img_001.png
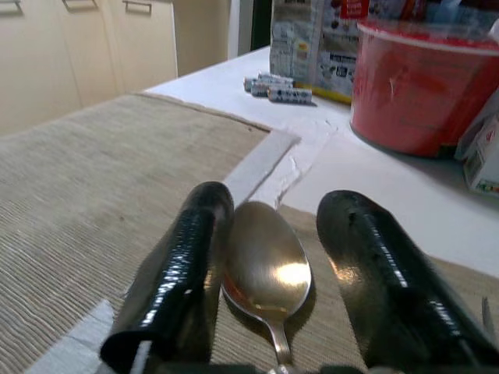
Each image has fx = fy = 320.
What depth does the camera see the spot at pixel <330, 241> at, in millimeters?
approx. 105 mm
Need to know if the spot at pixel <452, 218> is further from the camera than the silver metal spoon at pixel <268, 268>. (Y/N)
Y
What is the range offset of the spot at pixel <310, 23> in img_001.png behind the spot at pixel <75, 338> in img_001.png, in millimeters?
approx. 217 mm
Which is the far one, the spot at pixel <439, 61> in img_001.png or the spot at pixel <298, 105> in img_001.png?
the spot at pixel <298, 105> in img_001.png
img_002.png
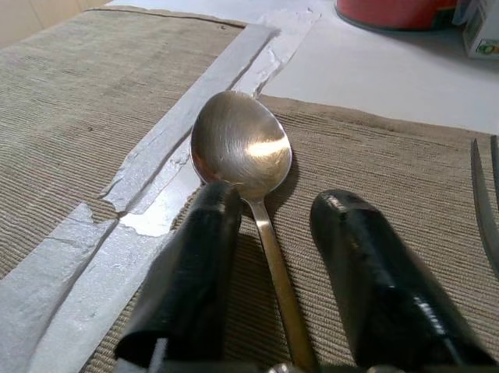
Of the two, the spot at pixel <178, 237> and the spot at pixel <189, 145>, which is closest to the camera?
the spot at pixel <178, 237>
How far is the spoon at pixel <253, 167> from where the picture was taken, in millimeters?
approx. 131 mm
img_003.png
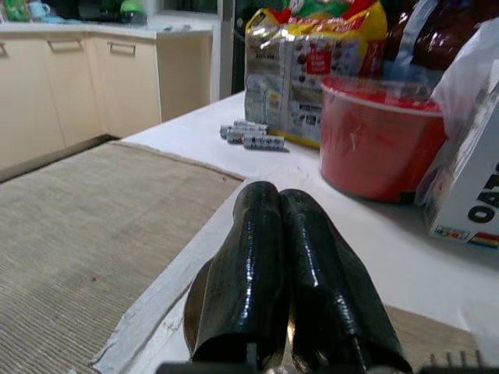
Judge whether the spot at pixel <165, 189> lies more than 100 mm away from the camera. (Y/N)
Y
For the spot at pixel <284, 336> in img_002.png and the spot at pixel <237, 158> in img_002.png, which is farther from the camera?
the spot at pixel <237, 158> in img_002.png
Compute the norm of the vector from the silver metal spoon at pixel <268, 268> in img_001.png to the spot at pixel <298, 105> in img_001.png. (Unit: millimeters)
approx. 233 mm
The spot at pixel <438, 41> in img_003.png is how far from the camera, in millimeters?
approx. 295 mm
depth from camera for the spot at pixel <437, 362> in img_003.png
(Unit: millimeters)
approx. 139 mm
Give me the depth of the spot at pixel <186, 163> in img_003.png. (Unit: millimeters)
approx. 305 mm
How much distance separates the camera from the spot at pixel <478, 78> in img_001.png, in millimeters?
approx. 201 mm
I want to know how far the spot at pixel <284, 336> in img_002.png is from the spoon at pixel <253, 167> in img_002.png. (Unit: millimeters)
approx. 67 mm
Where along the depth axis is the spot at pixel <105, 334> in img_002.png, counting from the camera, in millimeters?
approx. 89 mm
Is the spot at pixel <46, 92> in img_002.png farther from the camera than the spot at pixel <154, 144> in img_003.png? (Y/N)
N
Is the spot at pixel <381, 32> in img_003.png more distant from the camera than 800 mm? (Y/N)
N
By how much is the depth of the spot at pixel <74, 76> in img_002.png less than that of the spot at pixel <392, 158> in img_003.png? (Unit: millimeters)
41 mm
